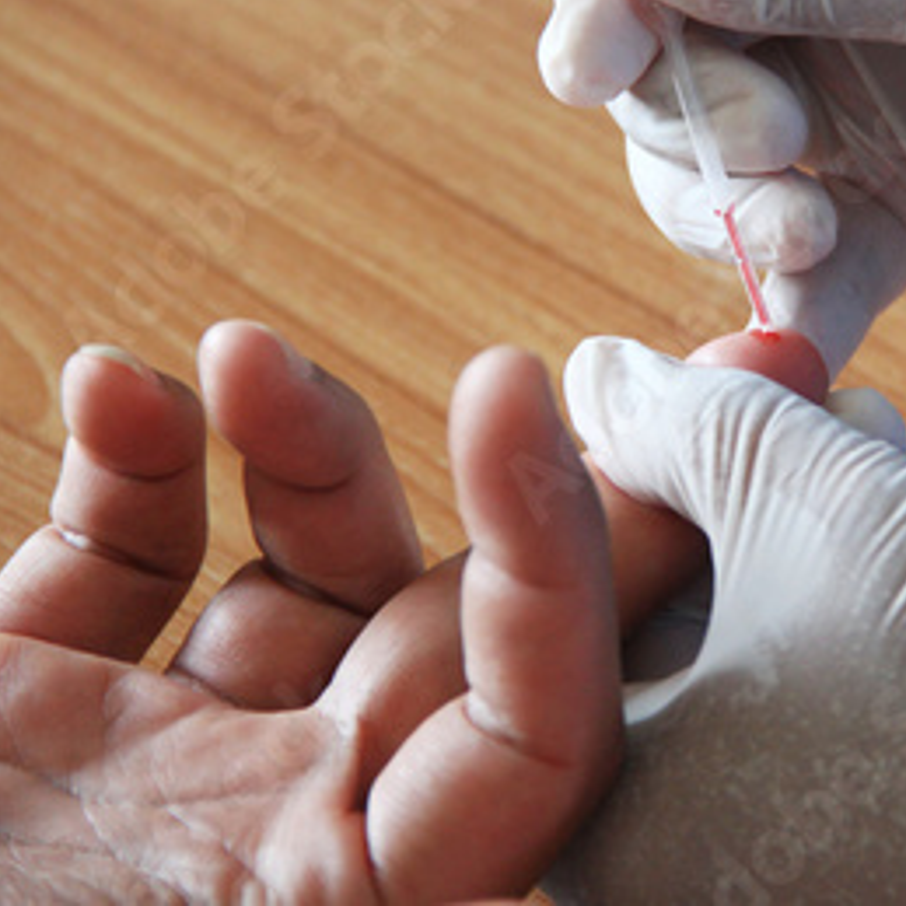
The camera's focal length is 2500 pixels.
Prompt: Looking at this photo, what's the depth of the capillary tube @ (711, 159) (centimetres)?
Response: Depth: 43.4 centimetres.

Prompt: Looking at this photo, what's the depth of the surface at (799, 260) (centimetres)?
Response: Depth: 44.4 centimetres.

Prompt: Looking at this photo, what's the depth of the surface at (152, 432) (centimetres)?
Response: Depth: 39.2 centimetres.

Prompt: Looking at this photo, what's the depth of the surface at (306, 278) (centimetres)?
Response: Depth: 49.1 centimetres.

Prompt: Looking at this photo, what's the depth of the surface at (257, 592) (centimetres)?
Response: Depth: 40.4 centimetres.

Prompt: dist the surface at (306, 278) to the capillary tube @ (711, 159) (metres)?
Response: 0.101 metres

